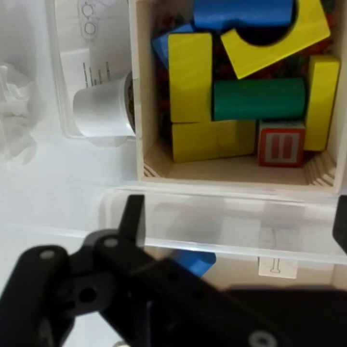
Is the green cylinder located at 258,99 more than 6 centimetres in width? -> no
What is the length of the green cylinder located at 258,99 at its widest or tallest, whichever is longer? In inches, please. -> approximately 2.5 inches
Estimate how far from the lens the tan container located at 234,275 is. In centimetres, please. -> approximately 34.4 centimetres
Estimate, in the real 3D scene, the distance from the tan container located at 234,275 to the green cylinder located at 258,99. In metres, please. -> approximately 0.181 metres
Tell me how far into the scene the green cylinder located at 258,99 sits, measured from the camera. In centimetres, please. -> approximately 24.1 centimetres
